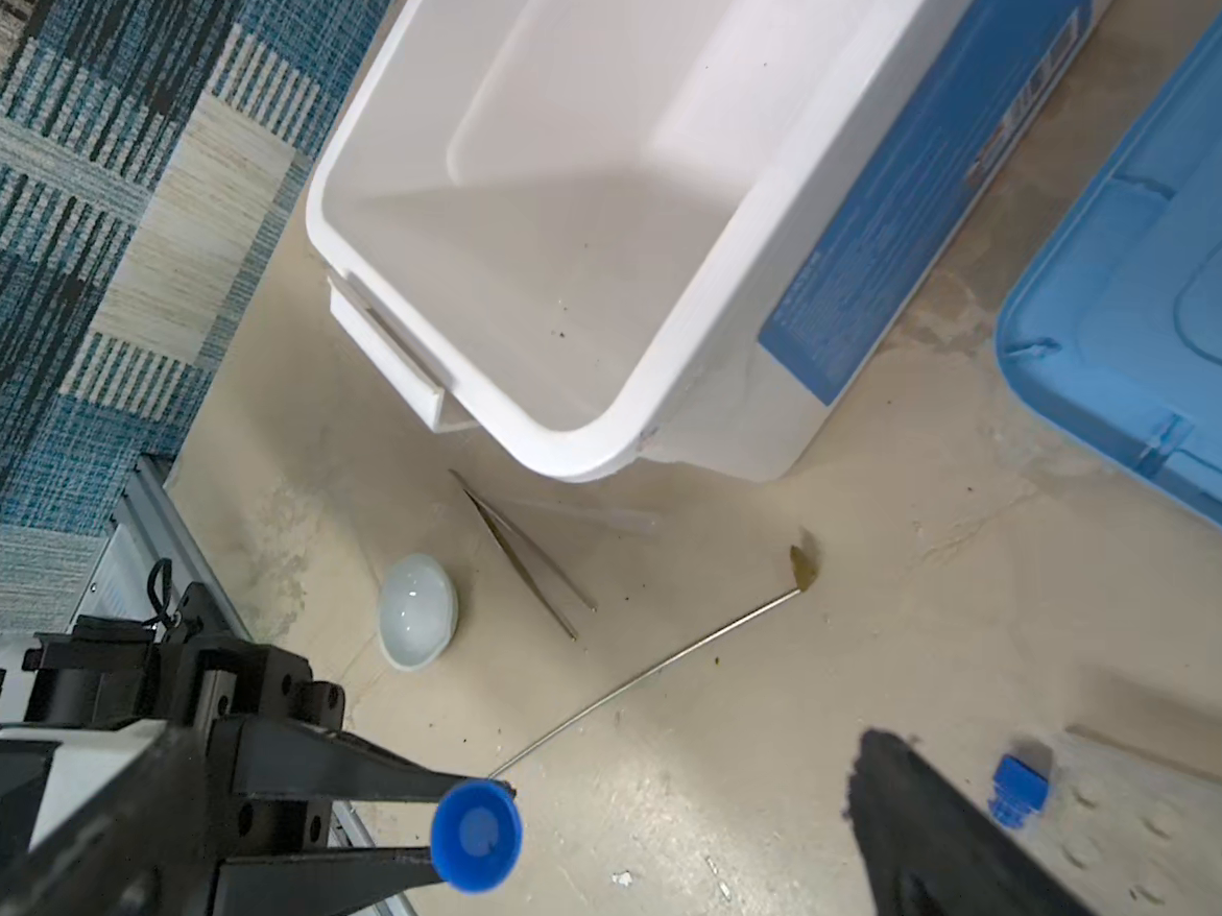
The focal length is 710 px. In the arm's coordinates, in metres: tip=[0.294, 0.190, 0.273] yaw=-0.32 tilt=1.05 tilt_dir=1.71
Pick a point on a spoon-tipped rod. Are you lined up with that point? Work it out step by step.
Spoon-tipped rod: pixel (654, 674)
Going straight down, the gripper lands at: (912, 741)
Error right in the image ≈ -0.113 m
Error up in the image ≈ 0.028 m
Image right, in the arm's axes = (cos(yaw), sin(yaw)) = (cos(-0.32), sin(-0.32)) = (0.949, -0.315)
Image up, in the arm's axes = (-sin(yaw), cos(yaw)) = (0.315, 0.949)
Move = error right * image right + error up * image up = -0.113 * (0.949, -0.315) + 0.028 * (0.315, 0.949) = (-0.098, 0.062) m
New position = tip + move = (0.294, 0.190) + (-0.098, 0.062) = (0.196, 0.252) m
Distance to move = sqrt((-0.098)^2 + 0.062^2) = 0.116 m
Lined up (within 0.02 m)? 0.116 >= 0.02, so no
